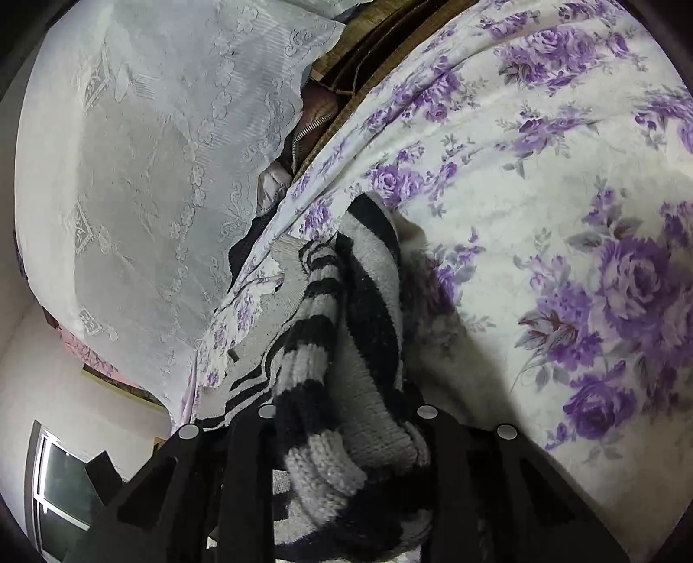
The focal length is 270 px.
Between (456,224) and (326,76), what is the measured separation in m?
0.415

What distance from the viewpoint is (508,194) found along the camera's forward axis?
0.089 metres

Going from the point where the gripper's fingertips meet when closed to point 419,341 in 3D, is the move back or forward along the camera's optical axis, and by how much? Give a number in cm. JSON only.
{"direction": "back", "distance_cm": 2.2}

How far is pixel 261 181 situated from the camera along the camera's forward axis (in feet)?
1.576

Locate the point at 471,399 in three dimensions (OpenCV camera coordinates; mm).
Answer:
(42, 35, 78)

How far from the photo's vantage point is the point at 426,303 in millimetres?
110

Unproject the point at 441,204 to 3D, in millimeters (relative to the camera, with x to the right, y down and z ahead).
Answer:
(47, -45, 123)

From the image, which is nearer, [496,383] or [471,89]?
[496,383]

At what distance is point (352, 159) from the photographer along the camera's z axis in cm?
20.8

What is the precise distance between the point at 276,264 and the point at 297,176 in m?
0.239

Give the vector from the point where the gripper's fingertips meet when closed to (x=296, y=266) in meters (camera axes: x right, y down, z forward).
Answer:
(-0.046, -0.060, 0.094)

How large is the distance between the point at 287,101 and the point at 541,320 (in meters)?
0.471

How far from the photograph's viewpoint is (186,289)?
66.3cm

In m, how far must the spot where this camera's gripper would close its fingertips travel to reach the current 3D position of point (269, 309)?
0.168

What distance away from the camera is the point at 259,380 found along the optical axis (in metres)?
0.219

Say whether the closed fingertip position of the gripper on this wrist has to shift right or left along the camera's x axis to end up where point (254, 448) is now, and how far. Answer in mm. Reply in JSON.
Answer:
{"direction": "left", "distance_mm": 27}

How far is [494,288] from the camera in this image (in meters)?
0.084

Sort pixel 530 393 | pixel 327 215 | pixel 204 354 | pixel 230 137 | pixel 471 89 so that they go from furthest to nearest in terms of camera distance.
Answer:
pixel 204 354, pixel 230 137, pixel 327 215, pixel 471 89, pixel 530 393

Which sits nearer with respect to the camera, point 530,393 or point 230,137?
point 530,393

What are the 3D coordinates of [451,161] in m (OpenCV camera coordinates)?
(0.057, -0.074, 0.127)

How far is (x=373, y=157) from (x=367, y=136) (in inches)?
0.82

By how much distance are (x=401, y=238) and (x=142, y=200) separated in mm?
654

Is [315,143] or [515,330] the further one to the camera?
[315,143]

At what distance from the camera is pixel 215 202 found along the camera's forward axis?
51.1cm

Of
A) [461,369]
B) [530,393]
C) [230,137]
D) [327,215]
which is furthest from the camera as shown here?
[230,137]

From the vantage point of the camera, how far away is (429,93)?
0.452 feet
